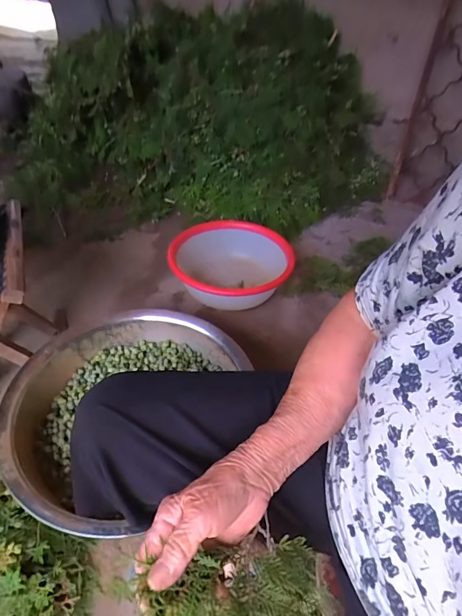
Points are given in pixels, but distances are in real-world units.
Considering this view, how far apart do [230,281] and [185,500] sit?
0.867 meters

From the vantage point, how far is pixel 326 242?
4.434 ft

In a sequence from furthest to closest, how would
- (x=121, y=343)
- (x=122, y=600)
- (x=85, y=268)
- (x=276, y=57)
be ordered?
(x=276, y=57)
(x=85, y=268)
(x=121, y=343)
(x=122, y=600)

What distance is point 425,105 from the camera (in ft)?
4.474

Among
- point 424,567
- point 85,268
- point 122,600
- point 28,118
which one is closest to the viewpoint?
point 424,567

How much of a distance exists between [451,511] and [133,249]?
3.887ft

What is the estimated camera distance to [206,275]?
111.5 centimetres

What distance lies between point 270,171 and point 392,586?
1.359m

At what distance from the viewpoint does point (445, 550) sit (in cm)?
20.9

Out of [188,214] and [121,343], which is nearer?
[121,343]

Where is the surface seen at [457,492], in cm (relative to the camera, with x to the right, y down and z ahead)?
(12.9, 10.4, 20.9)

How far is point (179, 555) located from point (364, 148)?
1.705m

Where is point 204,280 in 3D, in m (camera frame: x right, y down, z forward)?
(-0.080, -0.084, 1.108)

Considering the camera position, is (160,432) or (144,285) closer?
(160,432)

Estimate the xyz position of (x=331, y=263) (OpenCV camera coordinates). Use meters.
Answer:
(0.339, -0.151, 1.243)

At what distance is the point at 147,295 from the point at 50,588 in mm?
700

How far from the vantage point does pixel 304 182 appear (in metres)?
1.435

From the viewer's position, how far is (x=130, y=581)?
597mm

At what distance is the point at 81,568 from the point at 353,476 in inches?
21.02

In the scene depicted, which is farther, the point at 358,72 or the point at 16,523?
the point at 358,72

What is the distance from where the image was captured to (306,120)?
4.761 ft

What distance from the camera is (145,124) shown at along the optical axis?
165.6cm

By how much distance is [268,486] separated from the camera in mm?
324
